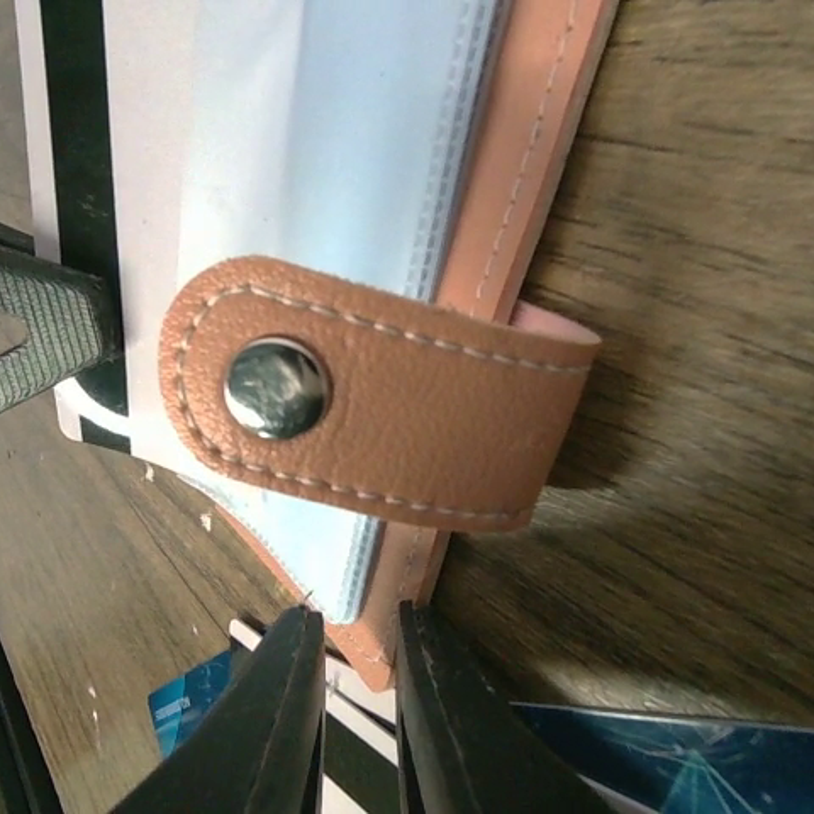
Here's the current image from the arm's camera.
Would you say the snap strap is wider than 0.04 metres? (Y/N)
N
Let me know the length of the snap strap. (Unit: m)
roughly 0.040 metres
